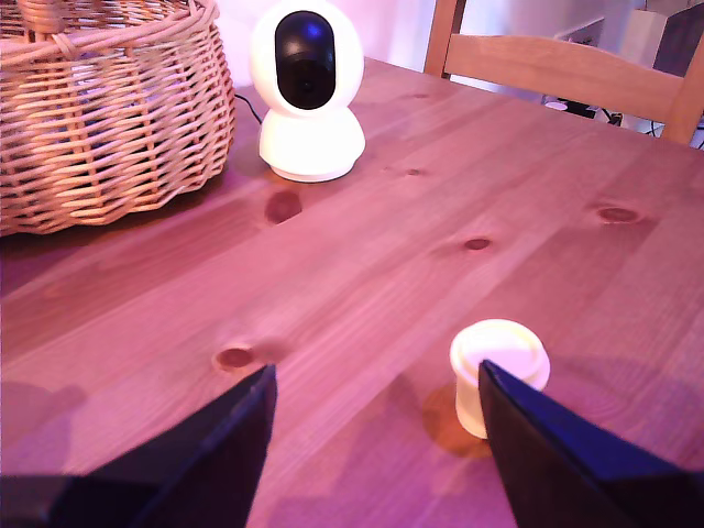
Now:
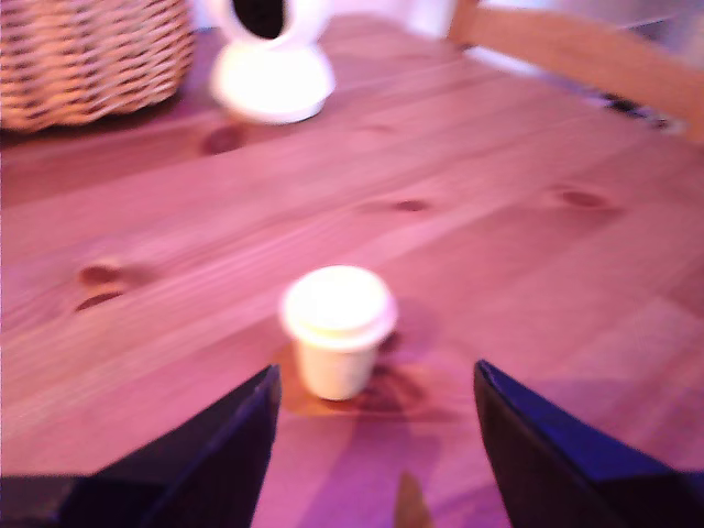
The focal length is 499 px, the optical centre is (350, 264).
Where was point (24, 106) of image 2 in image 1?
[100, 205]
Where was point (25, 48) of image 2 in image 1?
[103, 153]
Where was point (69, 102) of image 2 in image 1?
[141, 194]
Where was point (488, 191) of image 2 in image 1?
[537, 219]
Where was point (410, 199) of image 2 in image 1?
[473, 238]
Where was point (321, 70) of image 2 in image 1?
[357, 128]
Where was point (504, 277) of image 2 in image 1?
[585, 299]
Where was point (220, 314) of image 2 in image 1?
[360, 376]
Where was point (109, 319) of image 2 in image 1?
hidden
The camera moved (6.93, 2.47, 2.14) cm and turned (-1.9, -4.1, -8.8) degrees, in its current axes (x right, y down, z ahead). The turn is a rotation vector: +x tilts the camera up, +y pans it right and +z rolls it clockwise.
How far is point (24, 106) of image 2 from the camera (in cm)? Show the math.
Same point in image 1: (100, 205)
Lens distortion: small
Corrected for the turn = (100, 205) rotated by (1.9, 4.1, 8.8) degrees = (155, 156)
Parallax in x = 155 - 24 = 131 px
Pixels from centre = 155 - 350 = -195 px
Depth = (focal length * move right - pixels from centre * move ahead) / parallax = (499 * 6.93 - (-195) * 2.14) / 131 = (3458.07 - (-417.3)) / 131 = 3875.37 / 131 = 29.6 cm
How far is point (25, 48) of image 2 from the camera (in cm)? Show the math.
Same point in image 1: (103, 153)
Lens distortion: small
Corrected for the turn = (103, 153) rotated by (1.9, 4.1, 8.8) degrees = (164, 106)
Parallax in x = 164 - 25 = 139 px
Pixels from centre = 164 - 350 = -186 px
Depth = (focal length * move right - pixels from centre * move ahead) / parallax = (499 * 6.93 - (-186) * 2.14) / 139 = (3458.07 - (-398.04)) / 139 = 3856.11 / 139 = 27.7 cm
